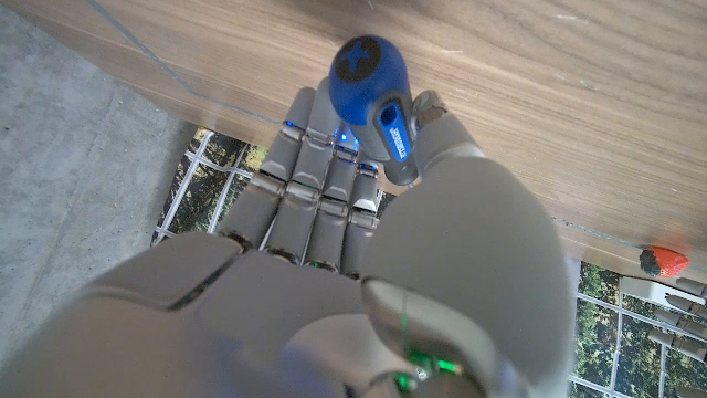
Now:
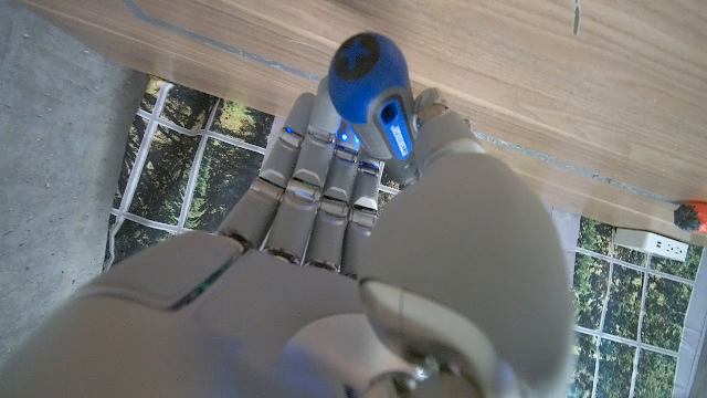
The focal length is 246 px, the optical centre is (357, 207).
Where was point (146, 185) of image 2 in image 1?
[184, 209]
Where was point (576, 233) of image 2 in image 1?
[576, 278]
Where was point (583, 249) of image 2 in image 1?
[586, 295]
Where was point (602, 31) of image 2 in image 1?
[464, 115]
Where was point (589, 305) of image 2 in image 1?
[596, 357]
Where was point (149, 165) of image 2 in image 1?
[188, 193]
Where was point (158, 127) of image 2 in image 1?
[199, 164]
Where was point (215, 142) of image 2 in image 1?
[240, 177]
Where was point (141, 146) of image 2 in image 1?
[185, 178]
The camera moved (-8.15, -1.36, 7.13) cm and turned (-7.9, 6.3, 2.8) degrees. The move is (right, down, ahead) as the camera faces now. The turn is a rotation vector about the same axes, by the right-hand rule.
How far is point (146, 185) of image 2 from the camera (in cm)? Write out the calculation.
In image 1: (184, 209)
Lens distortion: small
With the camera's turn undone = (184, 209) rotated by (7.9, -6.3, -2.8) degrees = (138, 184)
Disparity in x = 138 - 146 = -8 px, too small to triangulate
Depth by eye ≈ 52.6 cm
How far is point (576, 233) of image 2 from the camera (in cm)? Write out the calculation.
In image 1: (576, 278)
Lens distortion: small
With the camera's turn undone = (576, 278) rotated by (7.9, -6.3, -2.8) degrees = (529, 229)
Disparity in x = 529 - 576 = -47 px
Pixels from centre = 529 - 357 = 172 px
Depth = (focal length * move right - pixels from centre * move ahead) / disparity = (246 * (-8.15) - 172 * 7.13) / (-47) = (-2004.9 - 1226.36) / (-47) = -3231.26 / (-47) = 68.8 cm
